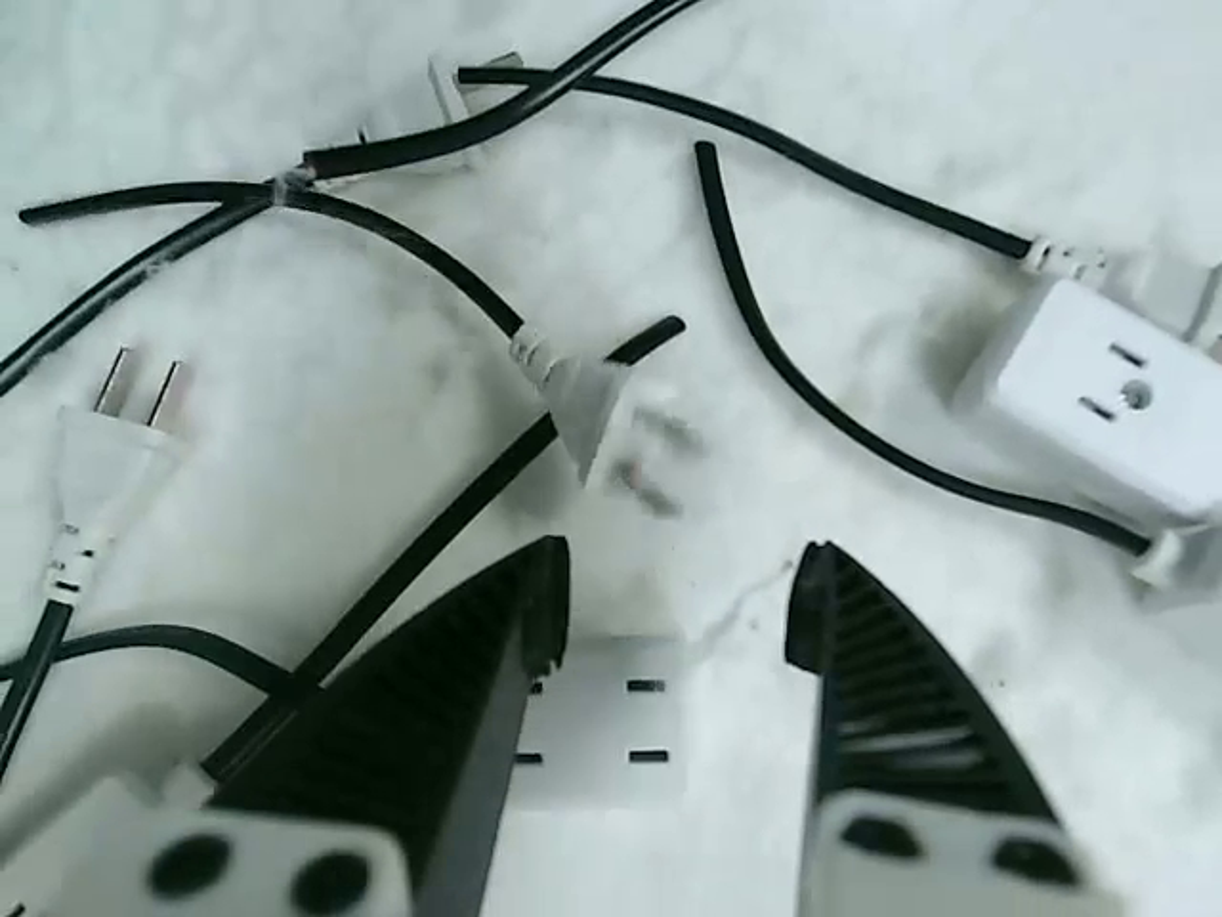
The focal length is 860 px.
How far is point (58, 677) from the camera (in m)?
0.17
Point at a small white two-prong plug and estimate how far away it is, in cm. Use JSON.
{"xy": [117, 459], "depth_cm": 17.9}
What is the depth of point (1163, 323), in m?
0.16
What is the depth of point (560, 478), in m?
0.18
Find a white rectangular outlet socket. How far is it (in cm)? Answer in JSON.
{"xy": [600, 746], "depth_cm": 16.5}
